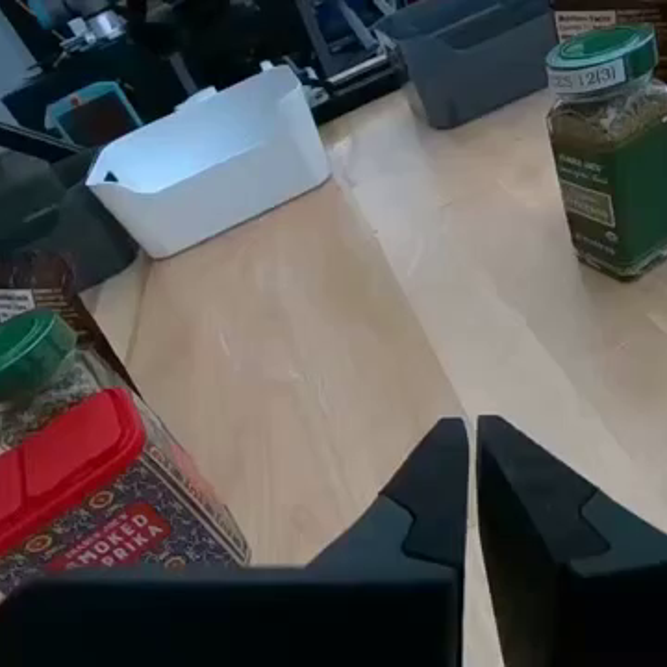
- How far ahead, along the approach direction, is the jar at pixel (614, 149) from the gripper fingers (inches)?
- 6.0 in
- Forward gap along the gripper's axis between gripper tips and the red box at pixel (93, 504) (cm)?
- 6.7 cm
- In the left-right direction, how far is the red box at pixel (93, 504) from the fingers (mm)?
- 114 mm left
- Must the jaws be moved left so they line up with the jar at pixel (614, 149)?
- no
